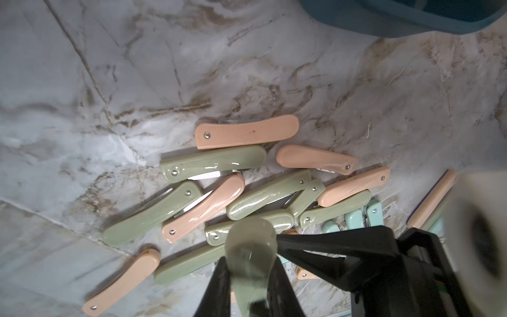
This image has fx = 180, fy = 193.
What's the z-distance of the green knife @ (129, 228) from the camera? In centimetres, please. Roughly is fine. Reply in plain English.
From the viewpoint of this photo, the green knife @ (129, 228) is 17 cm away.
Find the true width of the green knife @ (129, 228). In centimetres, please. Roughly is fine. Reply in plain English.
Width-wise, the green knife @ (129, 228) comes in at 2 cm.
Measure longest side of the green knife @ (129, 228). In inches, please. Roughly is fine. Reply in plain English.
Measured end to end, the green knife @ (129, 228) is approximately 4 in.
